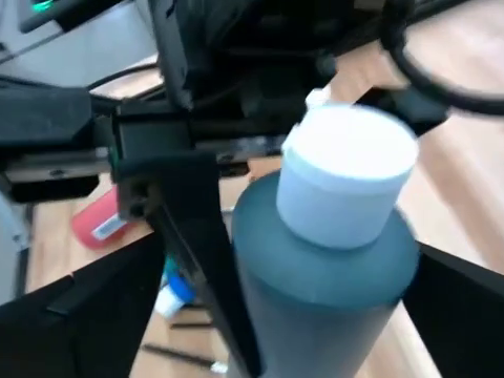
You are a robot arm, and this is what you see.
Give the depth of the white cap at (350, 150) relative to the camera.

Looks like 69 mm.

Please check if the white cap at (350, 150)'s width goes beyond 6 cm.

no

